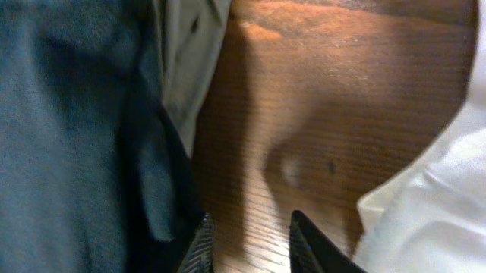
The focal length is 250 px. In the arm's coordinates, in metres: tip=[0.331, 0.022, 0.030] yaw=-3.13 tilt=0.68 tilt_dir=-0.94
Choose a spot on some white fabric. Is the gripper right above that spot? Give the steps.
White fabric: at (422, 212)
Spot straight below the gripper: (275, 206)
Gap right in the picture ≈ 0.065 m
Gap up in the picture ≈ 0.003 m
Picture right, in the arm's axes = (cos(yaw), sin(yaw)) = (cos(-3.13), sin(-3.13)) = (-1.000, -0.012)
Picture up, in the arm's axes = (-sin(yaw), cos(yaw)) = (0.012, -1.000)
Move = gap right * picture right + gap up * picture up = 0.065 * (-1.000, -0.012) + 0.003 * (0.012, -1.000) = (-0.065, -0.004) m
Target = tip + move = (0.331, 0.022) + (-0.065, -0.004) = (0.266, 0.018) m
Length of the move = sqrt((-0.065)^2 + (-0.004)^2) = 0.065 m
Lined up (within 0.02 m)? 0.065 >= 0.02, so no
